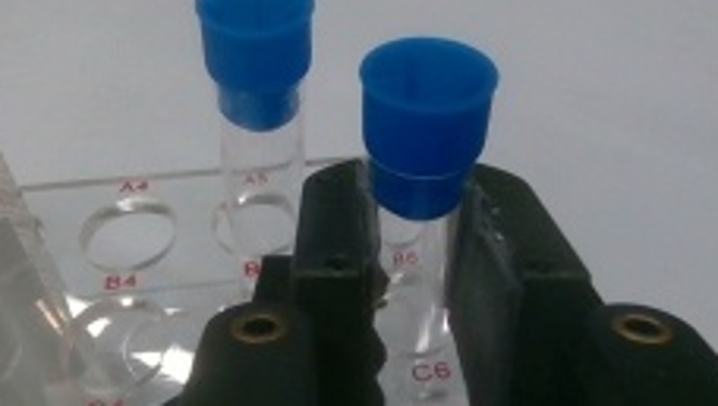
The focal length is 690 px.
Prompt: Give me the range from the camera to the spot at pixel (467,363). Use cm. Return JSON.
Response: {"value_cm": 8.9}

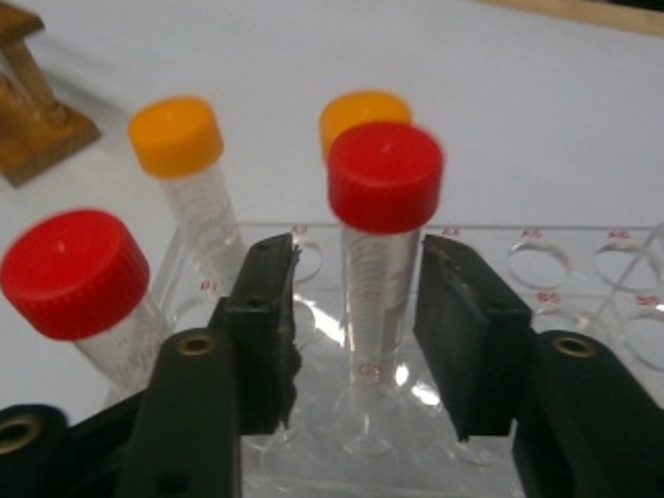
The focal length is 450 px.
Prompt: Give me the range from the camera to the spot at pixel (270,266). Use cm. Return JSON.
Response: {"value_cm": 8.8}

